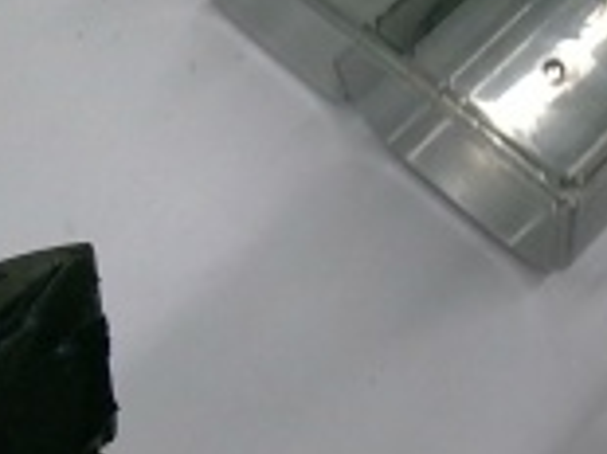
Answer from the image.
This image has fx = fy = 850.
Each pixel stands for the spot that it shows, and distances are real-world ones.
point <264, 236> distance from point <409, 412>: 51 millimetres
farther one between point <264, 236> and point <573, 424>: point <264, 236>
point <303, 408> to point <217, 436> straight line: 18 millimetres
